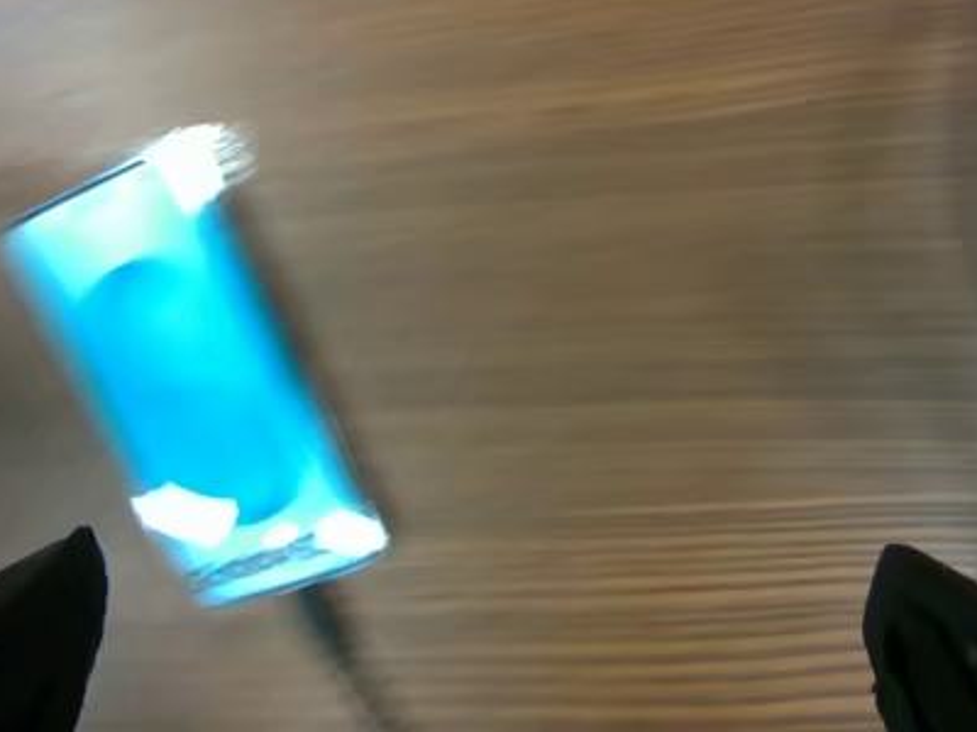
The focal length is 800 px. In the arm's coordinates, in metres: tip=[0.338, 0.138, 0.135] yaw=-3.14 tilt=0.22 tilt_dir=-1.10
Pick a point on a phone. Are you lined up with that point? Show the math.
Phone: at (133, 259)
Where the gripper would land: (538, 294)
Offset right in the picture ≈ -0.123 m
Offset up in the picture ≈ 0.009 m
Picture right, in the arm's axes = (cos(yaw), sin(yaw)) = (cos(-3.14), sin(-3.14)) = (-1.000, -0.002)
Picture up, in the arm's axes = (-sin(yaw), cos(yaw)) = (0.002, -1.000)
Move = offset right × picture right + offset up × picture up = -0.123 × (-1.000, -0.002) + 0.009 × (0.002, -1.000) = (0.123, -0.009) m
Goal = tip + move = (0.338, 0.138) + (0.123, -0.009) = (0.461, 0.129) m
Distance to move = √(0.123² + (-0.009)²) = 0.123 m
Lined up (within 0.02 m)? 0.123 ≥ 0.02, so no
